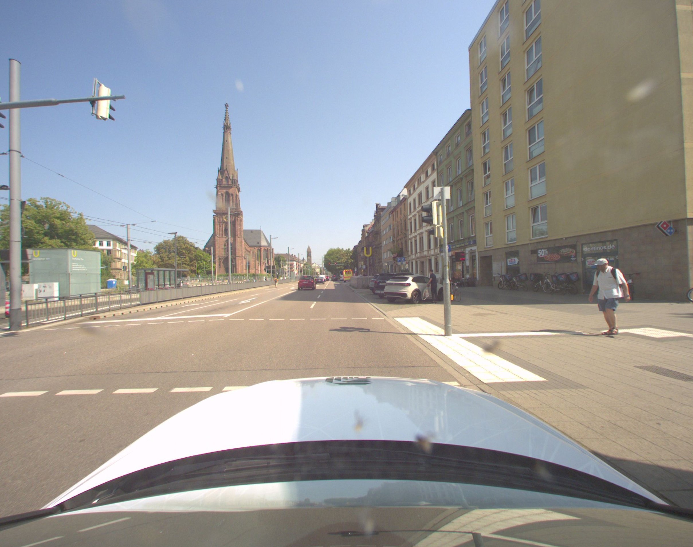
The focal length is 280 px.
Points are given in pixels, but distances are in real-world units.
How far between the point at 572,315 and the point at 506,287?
13912 mm

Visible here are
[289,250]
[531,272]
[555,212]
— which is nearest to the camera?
[555,212]

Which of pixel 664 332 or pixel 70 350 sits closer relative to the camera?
pixel 70 350

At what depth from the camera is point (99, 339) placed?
22.8 ft

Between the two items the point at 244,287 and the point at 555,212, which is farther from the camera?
the point at 244,287

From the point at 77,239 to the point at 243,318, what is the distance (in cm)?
8857

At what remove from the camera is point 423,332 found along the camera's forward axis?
22.8 ft

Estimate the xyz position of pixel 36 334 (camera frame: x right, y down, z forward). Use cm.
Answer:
(-942, 183, 839)

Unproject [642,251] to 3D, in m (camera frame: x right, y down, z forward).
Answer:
(13.21, -0.95, 12.51)

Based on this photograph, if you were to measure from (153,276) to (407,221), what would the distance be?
3914cm

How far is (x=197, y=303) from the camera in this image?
1770 centimetres

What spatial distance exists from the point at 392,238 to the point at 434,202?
5614 cm

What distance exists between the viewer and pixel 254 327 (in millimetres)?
8088

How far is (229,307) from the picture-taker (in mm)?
13605

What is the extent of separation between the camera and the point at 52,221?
60.8 m

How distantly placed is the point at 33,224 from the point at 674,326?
89586 millimetres

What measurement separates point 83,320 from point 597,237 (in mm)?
24237

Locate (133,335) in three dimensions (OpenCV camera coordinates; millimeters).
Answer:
(-5638, 1613, 7304)

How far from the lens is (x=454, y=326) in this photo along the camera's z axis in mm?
7900

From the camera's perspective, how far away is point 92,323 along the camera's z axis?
34.1 ft

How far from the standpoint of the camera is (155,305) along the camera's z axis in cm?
1594

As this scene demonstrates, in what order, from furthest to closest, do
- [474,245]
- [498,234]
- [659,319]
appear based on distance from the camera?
[474,245], [498,234], [659,319]
